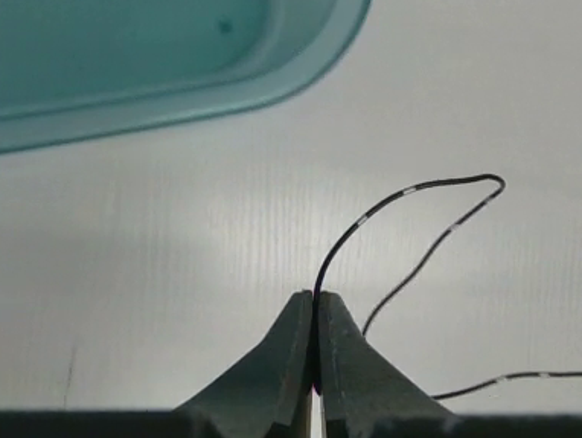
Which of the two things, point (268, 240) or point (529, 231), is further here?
point (529, 231)

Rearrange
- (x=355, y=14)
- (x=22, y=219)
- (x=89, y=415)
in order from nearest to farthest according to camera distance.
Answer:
(x=89, y=415), (x=355, y=14), (x=22, y=219)

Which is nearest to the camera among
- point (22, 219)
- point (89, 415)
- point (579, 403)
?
point (89, 415)

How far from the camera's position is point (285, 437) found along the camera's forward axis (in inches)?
2.45

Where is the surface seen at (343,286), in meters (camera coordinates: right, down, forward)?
(0.029, 0.040, 0.357)

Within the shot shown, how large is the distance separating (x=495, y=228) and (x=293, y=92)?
7.03 inches

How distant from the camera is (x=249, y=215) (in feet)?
1.136

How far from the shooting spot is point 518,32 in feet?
1.246

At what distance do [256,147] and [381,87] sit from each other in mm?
84

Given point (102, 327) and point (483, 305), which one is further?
point (483, 305)

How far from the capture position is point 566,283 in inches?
15.13

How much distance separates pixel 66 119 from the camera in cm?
25.1

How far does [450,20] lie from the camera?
37.1 centimetres

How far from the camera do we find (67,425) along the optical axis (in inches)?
1.33

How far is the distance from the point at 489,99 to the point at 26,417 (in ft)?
1.240

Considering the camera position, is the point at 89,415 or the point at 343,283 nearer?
the point at 89,415

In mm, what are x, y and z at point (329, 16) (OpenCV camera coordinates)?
(16, -91, 273)

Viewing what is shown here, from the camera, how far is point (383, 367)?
95 millimetres

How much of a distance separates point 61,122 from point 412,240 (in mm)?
209

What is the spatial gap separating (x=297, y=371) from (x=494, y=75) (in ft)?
1.085

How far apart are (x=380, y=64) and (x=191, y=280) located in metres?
0.169

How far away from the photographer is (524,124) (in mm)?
380

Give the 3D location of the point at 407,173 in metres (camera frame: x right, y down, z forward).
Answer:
(0.069, -0.028, 0.364)
